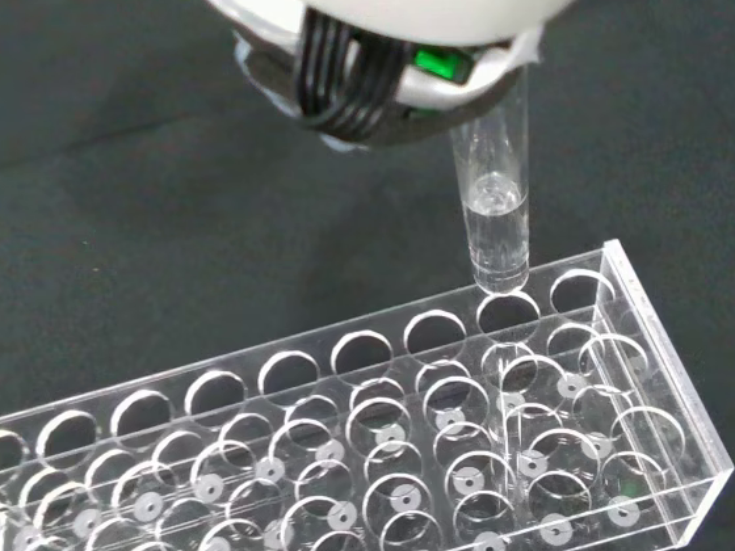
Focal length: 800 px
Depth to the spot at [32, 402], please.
About 0.341 metres
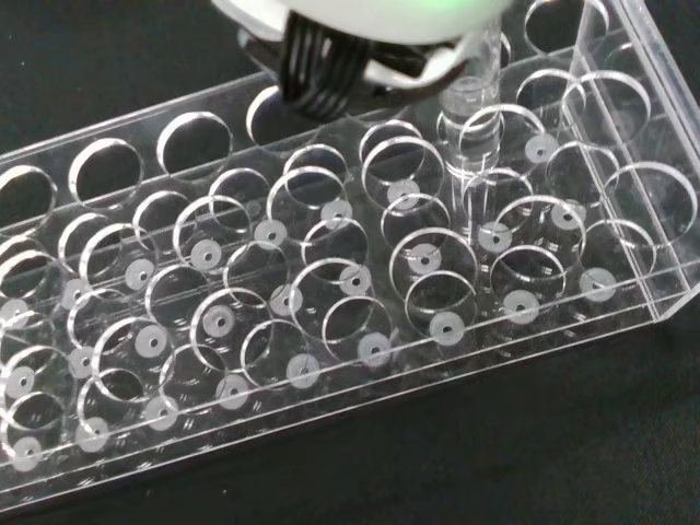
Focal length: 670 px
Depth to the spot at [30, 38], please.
About 0.290 metres
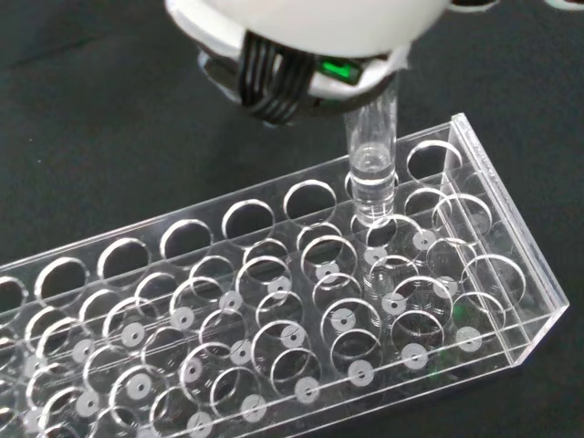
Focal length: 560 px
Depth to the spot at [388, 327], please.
About 0.239 metres
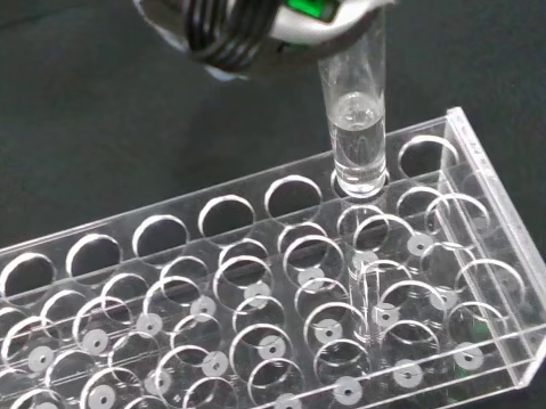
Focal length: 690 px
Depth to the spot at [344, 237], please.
About 0.274 metres
